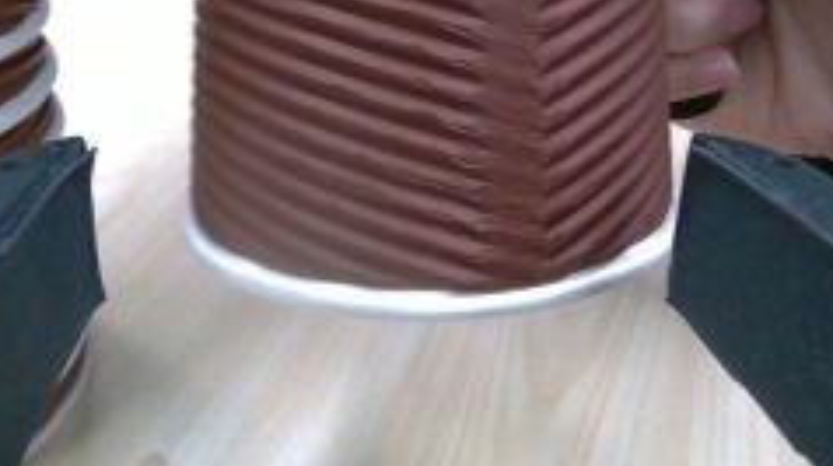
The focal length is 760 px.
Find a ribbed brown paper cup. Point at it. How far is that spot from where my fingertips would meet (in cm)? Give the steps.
Where the fingertips would meet: pixel (376, 180), depth ~ 11.4 cm
Ribbed brown paper cup: pixel (432, 159), depth ~ 10.1 cm
Ahead = object depth - fingertip depth = 10.1 - 11.4 = -1.3 cm
Right of the fingertips ~ 0.6 cm
Down from the fingertips ~ -0.4 cm
Total distance = sqrt(ahead**2 + right**2 + down**2) = sqrt((-1.3)**2 + 0.6**2 + (-0.4)**2) = 1.5 cm
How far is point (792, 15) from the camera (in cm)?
18.5
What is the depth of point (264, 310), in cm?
22.7
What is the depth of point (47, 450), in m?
0.180
